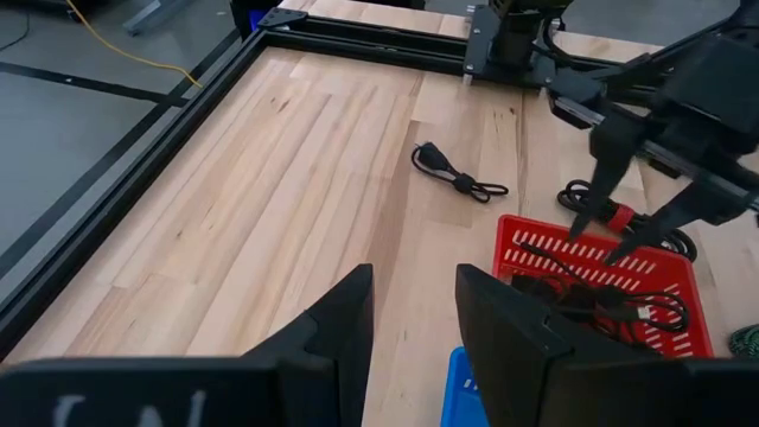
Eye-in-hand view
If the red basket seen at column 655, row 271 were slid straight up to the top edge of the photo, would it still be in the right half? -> Yes.
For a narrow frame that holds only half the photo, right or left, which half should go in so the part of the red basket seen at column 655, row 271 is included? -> Right.
